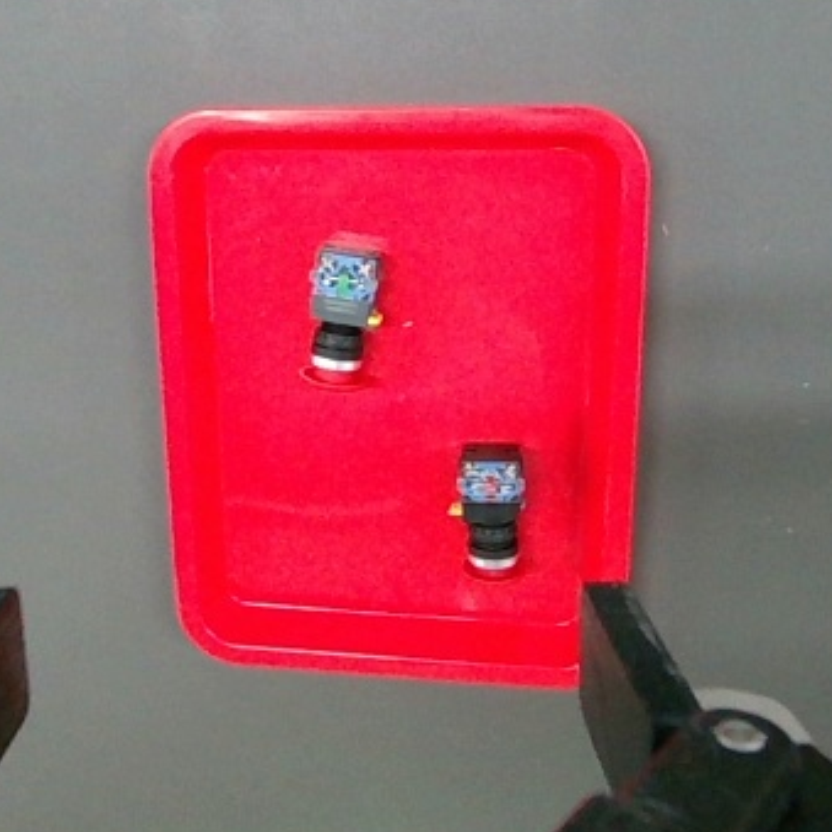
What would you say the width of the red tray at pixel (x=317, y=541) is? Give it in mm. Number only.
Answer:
269
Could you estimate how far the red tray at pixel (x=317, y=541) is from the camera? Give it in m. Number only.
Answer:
0.577
